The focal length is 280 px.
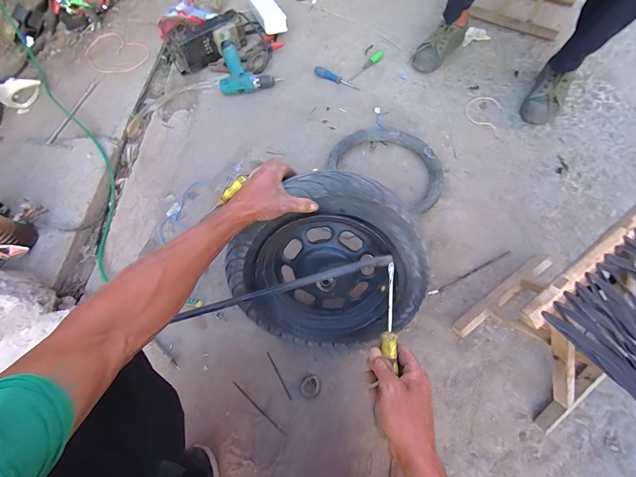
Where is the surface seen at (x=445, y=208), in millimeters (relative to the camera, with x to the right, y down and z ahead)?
(362, -86, 806)

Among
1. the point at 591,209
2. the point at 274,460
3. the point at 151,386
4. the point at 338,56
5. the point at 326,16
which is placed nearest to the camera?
the point at 151,386

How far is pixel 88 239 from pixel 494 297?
1114mm

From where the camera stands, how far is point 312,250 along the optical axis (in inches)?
21.57

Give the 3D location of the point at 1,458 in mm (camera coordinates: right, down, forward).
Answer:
(-206, 142, 185)

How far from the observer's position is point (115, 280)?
0.340m

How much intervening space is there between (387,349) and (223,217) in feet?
0.976

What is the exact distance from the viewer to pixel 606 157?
2.787 feet

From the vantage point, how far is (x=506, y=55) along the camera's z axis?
1053 millimetres

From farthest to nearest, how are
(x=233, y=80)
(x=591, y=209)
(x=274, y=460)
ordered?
(x=233, y=80), (x=591, y=209), (x=274, y=460)

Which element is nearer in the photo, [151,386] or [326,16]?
[151,386]

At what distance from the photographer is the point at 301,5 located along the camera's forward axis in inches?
48.47

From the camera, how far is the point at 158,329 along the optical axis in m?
0.354

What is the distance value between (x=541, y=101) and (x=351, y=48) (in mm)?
679

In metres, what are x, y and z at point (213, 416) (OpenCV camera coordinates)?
(-0.229, 0.390, 0.625)

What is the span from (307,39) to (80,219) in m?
1.014

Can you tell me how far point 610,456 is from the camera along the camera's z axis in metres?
0.574

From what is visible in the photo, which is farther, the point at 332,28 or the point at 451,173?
the point at 332,28

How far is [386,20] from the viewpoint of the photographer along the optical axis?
119.3cm

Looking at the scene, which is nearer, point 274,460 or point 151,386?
point 151,386

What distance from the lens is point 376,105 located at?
0.966 meters

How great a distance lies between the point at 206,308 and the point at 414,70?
3.389 ft

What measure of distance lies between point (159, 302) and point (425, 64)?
109.9 cm
